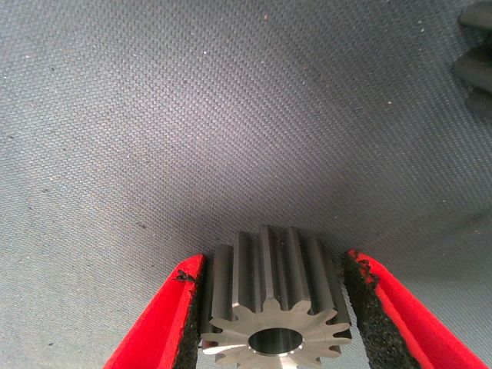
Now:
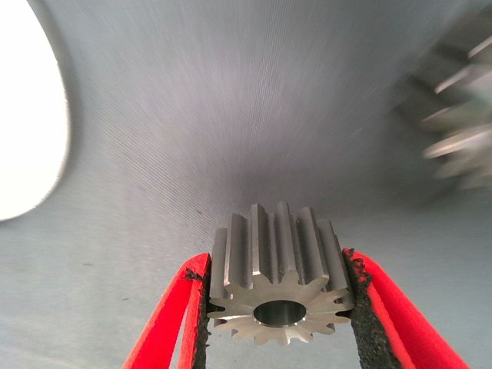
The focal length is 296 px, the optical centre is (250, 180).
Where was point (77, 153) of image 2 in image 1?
out of view
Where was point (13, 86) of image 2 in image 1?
out of view
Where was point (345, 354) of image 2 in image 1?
out of view
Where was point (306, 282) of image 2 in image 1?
moved
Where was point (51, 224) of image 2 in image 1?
out of view
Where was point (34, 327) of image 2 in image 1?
out of view
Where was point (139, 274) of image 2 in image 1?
[66, 311]
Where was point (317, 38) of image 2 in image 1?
out of view
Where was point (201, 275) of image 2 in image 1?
on the gripper
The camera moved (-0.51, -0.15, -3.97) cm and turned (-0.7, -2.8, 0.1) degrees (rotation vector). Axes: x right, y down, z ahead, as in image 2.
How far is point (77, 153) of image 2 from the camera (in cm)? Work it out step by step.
In image 1: out of view, so can't triangulate
Estimated depth ≈ 10.8 cm
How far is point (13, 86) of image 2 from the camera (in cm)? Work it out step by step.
In image 1: out of view, so can't triangulate
Estimated depth ≈ 9.2 cm
